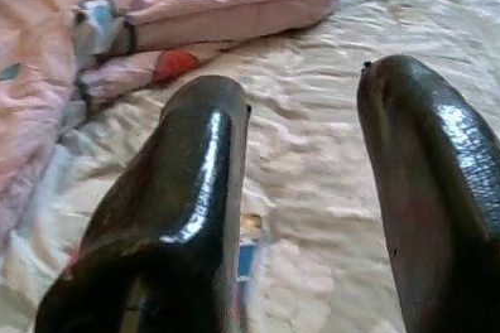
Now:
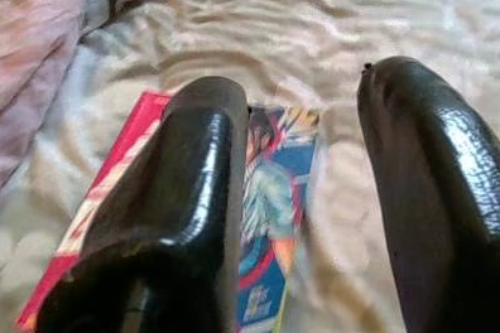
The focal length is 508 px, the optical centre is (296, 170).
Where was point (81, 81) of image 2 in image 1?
[56, 180]
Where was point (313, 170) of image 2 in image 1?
[254, 270]
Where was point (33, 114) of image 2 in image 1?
[10, 214]
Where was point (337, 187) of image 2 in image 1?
[275, 282]
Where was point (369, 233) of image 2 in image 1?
[299, 327]
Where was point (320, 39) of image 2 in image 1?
[272, 141]
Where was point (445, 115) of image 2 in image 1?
on the gripper
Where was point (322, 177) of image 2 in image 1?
[262, 274]
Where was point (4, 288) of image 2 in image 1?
out of view
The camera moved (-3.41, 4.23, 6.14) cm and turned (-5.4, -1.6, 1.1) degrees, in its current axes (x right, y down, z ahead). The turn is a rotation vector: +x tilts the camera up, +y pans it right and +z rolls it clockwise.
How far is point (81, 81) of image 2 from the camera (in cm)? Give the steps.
In image 1: (56, 180)
Lens distortion: small
Without the rotation = (56, 180) rotated by (5.4, 1.6, -1.1) degrees = (72, 137)
Parallax in y = 137 − 81 = 56 px
Pixels from centre = 137 − 170 = -33 px
Depth = (focal length × move down − pixels from centre × move ahead) / parallax = (508 × 4.23 − (-33) × 6.14) / 56 = (2148.84 − (-202.62)) / 56 = 2351.46 / 56 = 42.0 cm
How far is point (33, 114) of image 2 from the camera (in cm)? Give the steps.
In image 1: (10, 214)
Lens distortion: small
Without the rotation = (10, 214) rotated by (5.4, 1.6, -1.1) degrees = (30, 171)
Parallax in y = 171 − 114 = 57 px
Pixels from centre = 171 − 170 = 1 px
Depth = (focal length × move down − pixels from centre × move ahead) / parallax = (508 × 4.23 − 1 × 6.14) / 57 = (2148.84 − 6.14) / 57 = 2142.7 / 57 = 37.6 cm
